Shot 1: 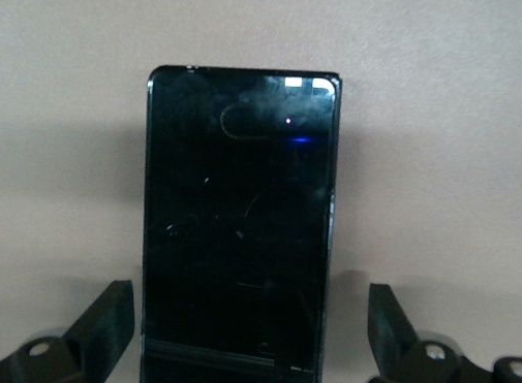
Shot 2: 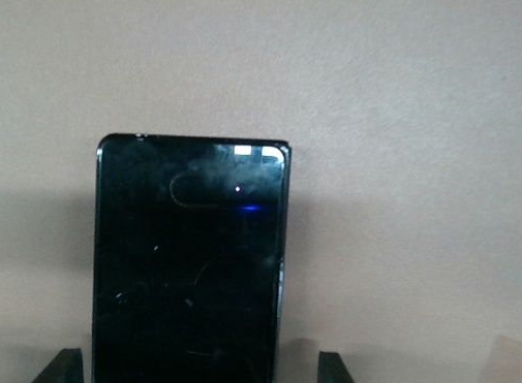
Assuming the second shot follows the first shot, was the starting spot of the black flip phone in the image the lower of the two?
No.
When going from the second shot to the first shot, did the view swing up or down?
Down.
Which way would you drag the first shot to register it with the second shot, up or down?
Down.
